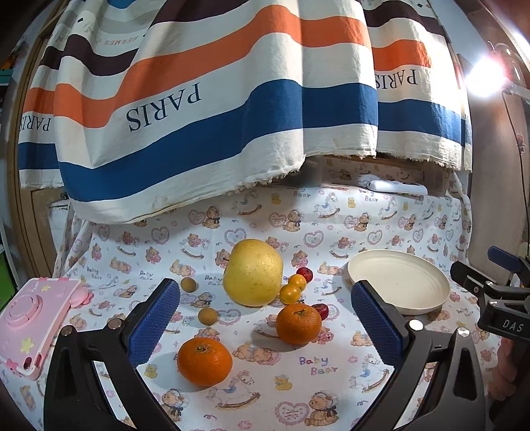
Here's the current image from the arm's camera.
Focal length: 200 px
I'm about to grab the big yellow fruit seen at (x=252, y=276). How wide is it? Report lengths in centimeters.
6.8 centimeters
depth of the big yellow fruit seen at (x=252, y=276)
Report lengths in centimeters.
22.7 centimeters
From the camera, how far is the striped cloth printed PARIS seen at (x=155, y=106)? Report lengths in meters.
0.242 meters
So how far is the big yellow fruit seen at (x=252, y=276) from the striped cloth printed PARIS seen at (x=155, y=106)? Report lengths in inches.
11.1 inches
